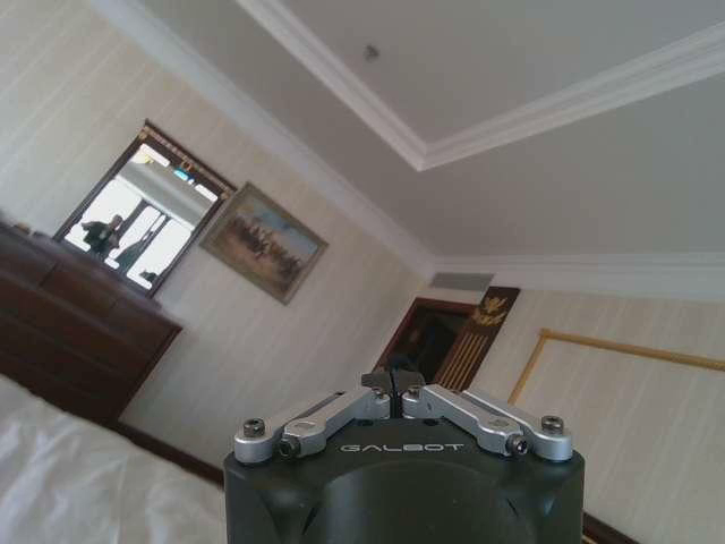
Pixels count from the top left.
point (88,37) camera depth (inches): 113.1
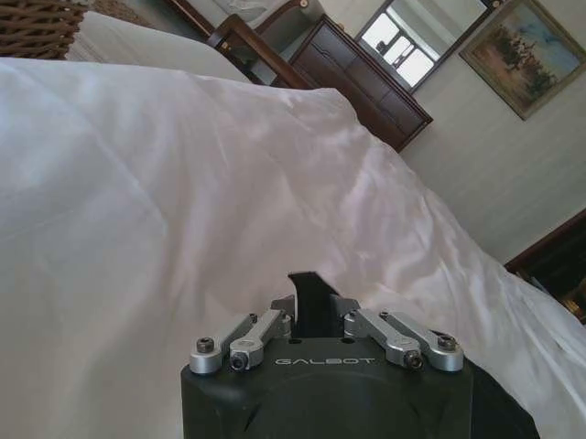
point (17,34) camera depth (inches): 13.0
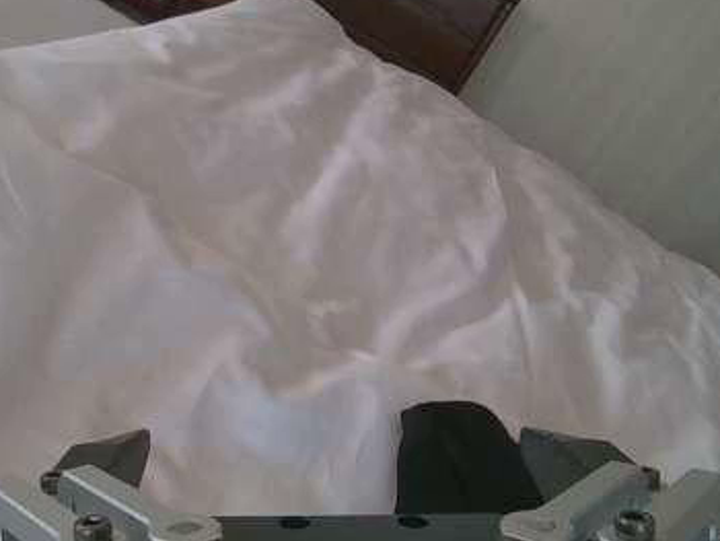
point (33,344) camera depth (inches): 13.0
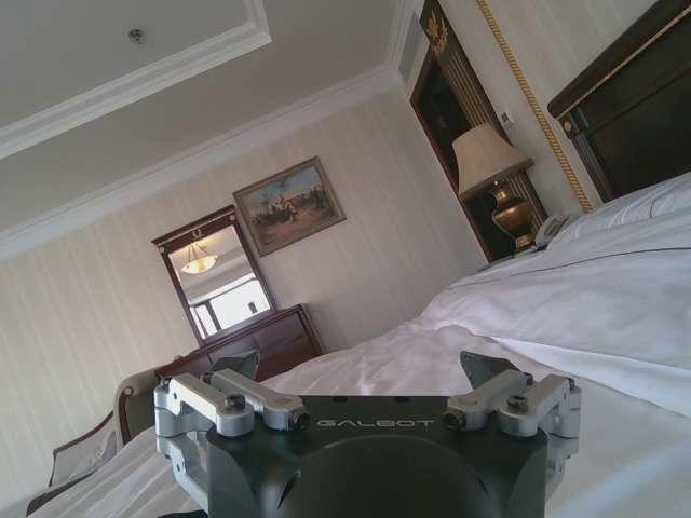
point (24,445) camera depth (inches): 134.3
